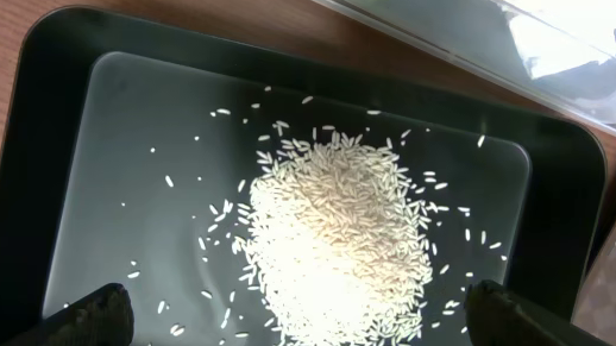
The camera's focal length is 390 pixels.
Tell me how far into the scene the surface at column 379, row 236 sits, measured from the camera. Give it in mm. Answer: Close to 216 millimetres.
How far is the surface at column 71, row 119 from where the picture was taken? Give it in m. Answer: 0.196 metres, roughly.
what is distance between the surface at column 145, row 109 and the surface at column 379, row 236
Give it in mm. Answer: It's about 145 millimetres.
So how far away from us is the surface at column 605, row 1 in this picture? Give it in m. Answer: About 0.189 metres.
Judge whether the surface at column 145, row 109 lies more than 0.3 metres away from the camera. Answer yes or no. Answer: no
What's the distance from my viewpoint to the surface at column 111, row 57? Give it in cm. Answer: Maybe 20.0 centimetres.
